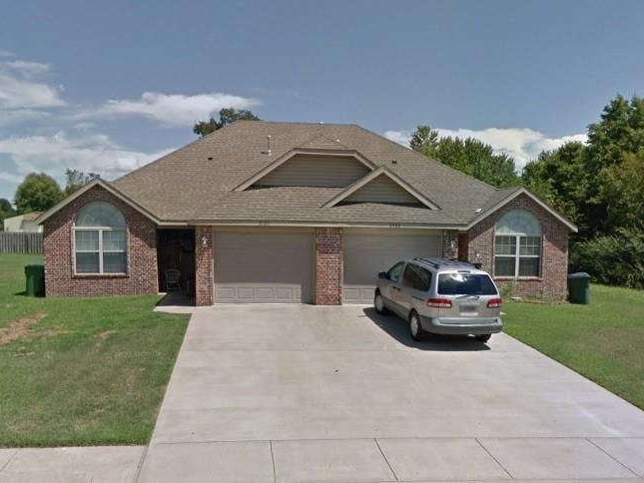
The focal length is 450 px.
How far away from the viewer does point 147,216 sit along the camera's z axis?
14.4m

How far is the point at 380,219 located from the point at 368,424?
29.4ft

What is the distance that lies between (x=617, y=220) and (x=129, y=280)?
29.0 metres

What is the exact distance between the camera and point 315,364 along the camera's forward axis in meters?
8.35

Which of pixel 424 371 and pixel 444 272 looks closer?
pixel 424 371

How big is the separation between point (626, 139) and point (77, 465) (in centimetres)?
4011

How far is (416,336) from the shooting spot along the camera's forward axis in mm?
10146

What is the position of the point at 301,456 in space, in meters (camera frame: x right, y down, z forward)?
(-0.24, 2.40, 5.00)

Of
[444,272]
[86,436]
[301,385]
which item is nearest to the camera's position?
[86,436]

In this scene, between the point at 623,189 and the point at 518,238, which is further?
the point at 623,189

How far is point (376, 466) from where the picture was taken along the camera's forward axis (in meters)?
4.86

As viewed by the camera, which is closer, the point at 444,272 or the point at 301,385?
the point at 301,385

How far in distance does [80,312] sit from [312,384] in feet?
26.4

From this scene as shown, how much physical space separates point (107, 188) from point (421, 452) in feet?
42.4

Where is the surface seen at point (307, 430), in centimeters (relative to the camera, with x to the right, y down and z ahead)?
(-19, 238, 565)

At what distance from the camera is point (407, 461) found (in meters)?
4.99

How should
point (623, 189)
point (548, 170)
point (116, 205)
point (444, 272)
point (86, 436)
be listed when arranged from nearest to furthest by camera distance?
point (86, 436), point (444, 272), point (116, 205), point (623, 189), point (548, 170)

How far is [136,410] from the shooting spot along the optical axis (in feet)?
19.5

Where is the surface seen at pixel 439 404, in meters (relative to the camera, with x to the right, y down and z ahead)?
(1.73, 2.40, 6.68)

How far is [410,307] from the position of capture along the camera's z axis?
415 inches

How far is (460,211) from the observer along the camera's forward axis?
53.1 feet

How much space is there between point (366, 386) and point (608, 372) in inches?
178

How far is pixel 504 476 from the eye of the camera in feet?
15.8
